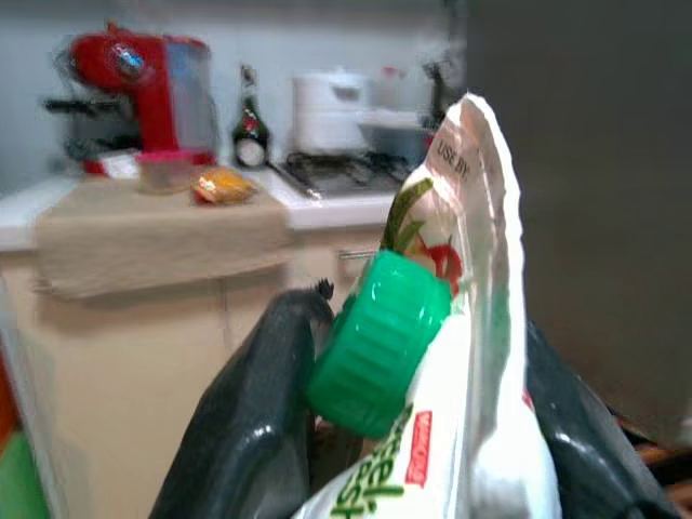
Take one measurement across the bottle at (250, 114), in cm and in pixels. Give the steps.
Physical span ≈ 22.0 cm
Edges: (250, 67), (250, 167)
Span in pixels = 167 - 67 = 100 px
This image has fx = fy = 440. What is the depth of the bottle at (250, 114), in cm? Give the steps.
Depth = focal length * physical span / span in pixels = 440 * 22.0 / 100 = 96.8 cm
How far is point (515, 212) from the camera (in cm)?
6.6
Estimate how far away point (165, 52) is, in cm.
82.3
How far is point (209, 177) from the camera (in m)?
0.64
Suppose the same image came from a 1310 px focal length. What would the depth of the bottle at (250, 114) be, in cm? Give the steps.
Depth = focal length * physical span / span in pixels = 1310 * 22.0 / 100 = 288.2 cm
